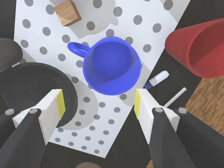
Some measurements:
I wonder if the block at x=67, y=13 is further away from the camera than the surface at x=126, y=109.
no
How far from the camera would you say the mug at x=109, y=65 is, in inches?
Maybe 10.5 inches.
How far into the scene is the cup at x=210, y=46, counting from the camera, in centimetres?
About 20.8 centimetres from the camera.
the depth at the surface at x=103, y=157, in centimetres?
Estimated at 38.2 centimetres.
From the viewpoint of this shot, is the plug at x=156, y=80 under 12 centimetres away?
no
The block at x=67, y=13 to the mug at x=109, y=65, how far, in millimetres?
Estimated: 119 millimetres.
